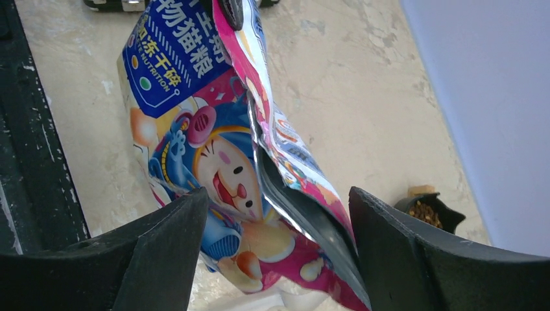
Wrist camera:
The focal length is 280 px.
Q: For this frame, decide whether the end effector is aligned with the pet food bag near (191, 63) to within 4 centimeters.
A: No
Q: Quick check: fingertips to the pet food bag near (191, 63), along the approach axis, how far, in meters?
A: 0.111 meters more.
